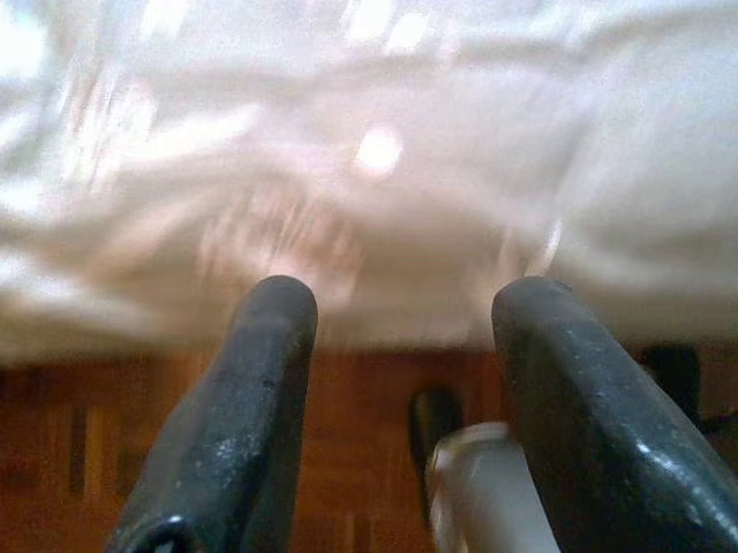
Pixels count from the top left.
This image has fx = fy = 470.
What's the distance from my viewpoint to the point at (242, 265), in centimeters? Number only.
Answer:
25.4
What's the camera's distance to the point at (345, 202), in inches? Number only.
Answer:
9.2
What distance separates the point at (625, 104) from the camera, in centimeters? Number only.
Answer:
21.5
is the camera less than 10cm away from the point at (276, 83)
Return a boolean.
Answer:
false
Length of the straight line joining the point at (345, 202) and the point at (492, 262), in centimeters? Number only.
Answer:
8.2
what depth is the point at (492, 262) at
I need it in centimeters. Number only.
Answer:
24.1
